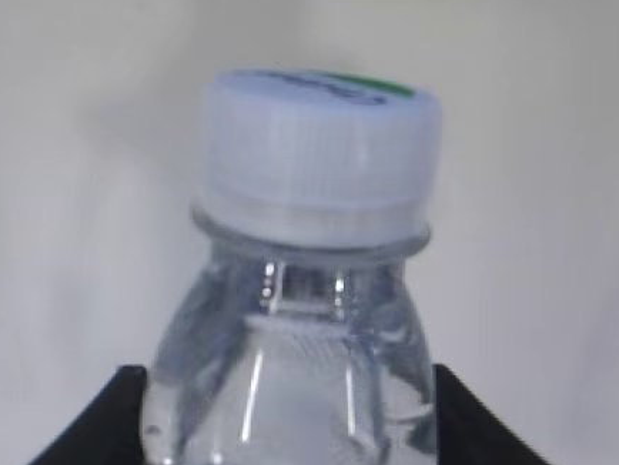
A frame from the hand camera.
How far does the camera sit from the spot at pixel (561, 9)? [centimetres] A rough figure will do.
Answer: 34cm
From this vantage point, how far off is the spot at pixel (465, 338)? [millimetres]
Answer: 338mm
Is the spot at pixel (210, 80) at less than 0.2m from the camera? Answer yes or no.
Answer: No
